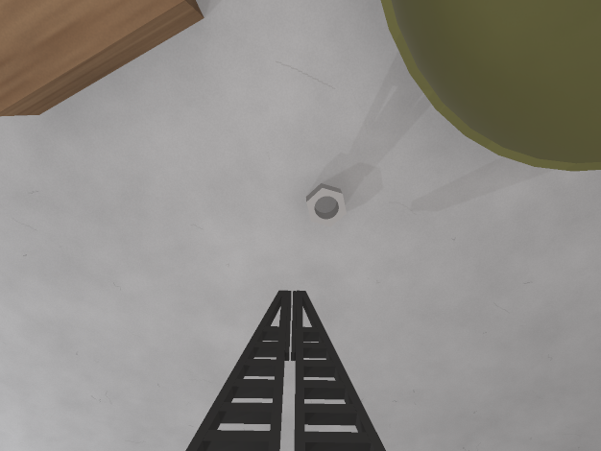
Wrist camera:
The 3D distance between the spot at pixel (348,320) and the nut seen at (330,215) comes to 3 in.
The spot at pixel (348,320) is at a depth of 8 in.
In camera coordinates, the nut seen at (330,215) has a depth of 6 in.
